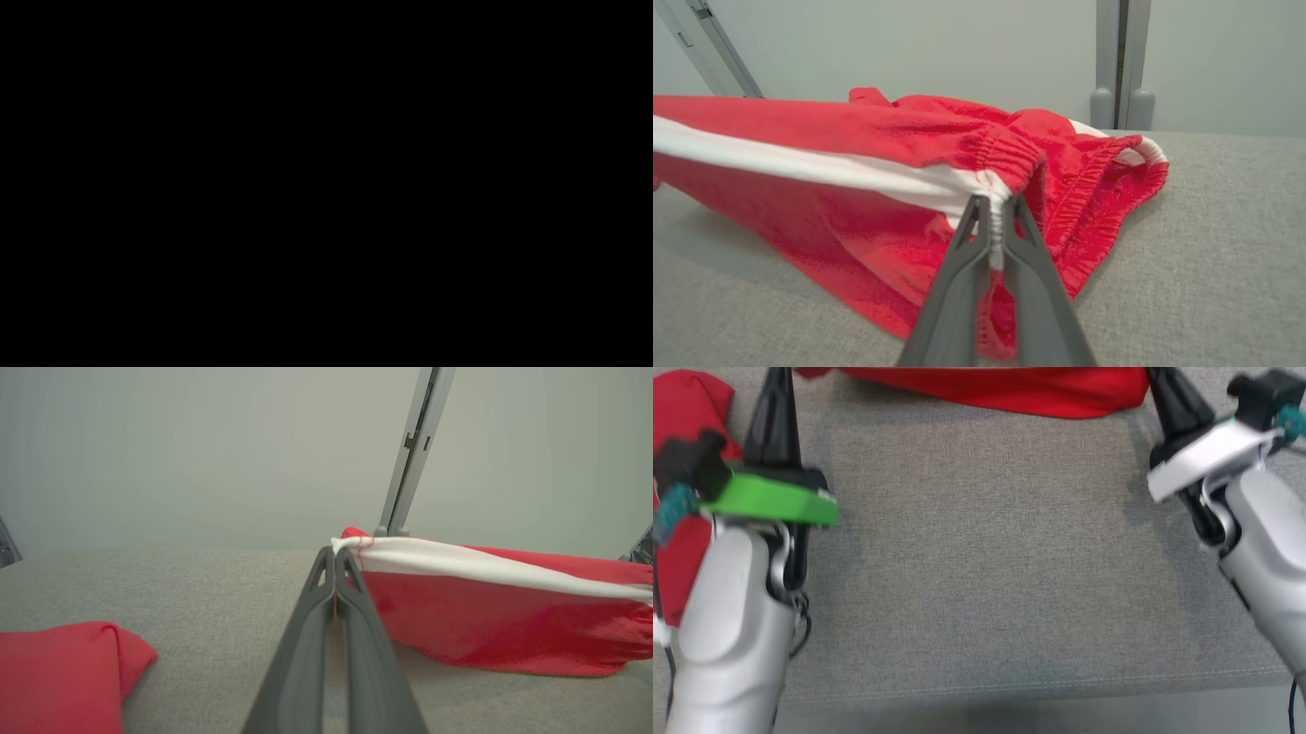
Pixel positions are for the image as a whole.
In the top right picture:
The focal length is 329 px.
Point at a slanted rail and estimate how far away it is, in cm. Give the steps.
Position in the image: (687, 14)
Edges: (667, 27), (706, 2)
Apparent span = √((706 − 667)² + (27 − 2)²) = 46 px
True span ≈ 11.0 cm
Distance from the camera = focal length × true span ÷ apparent span = 329 × 11.0 ÷ 46 = 78.7 cm
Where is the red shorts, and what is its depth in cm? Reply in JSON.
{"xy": [825, 201], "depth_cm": 15.6}
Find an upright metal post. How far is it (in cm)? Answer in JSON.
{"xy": [1138, 23], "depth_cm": 50.9}
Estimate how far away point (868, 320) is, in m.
0.168
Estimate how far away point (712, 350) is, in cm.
16.8
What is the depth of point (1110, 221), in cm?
18.3
